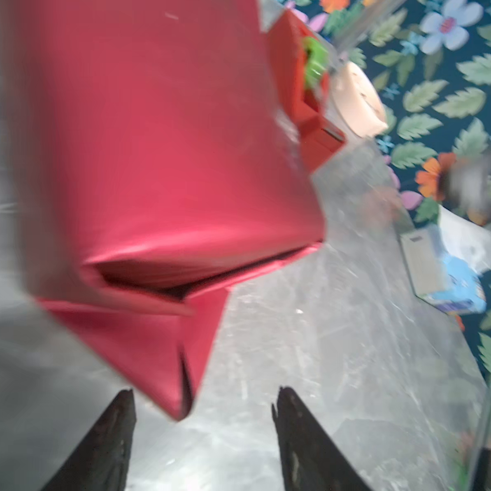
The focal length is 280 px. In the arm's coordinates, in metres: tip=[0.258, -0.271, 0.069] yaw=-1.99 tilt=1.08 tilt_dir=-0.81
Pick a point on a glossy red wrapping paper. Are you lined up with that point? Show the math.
Glossy red wrapping paper: at (168, 201)
Spot straight below the gripper: (136, 406)
Gap right in the image ≈ -0.030 m (as if seen from straight overhead; perspective puts the point's pixel right of the landing spot)
Gap up in the image ≈ 0.053 m
Image right, in the arm's axes = (cos(yaw), sin(yaw)) = (cos(-1.99), sin(-1.99)) = (-0.407, -0.913)
Image up, in the arm's axes = (-sin(yaw), cos(yaw)) = (0.913, -0.407)
Move = gap right * image right + gap up * image up = -0.030 * (-0.407, -0.913) + 0.053 * (0.913, -0.407) = (0.061, 0.006) m
Target = tip + move = (0.258, -0.271) + (0.061, 0.006) = (0.319, -0.265) m
Length of the move = sqrt(0.061^2 + 0.006^2) = 0.061 m
Lined up (within 0.02 m)? 0.061 >= 0.02, so no
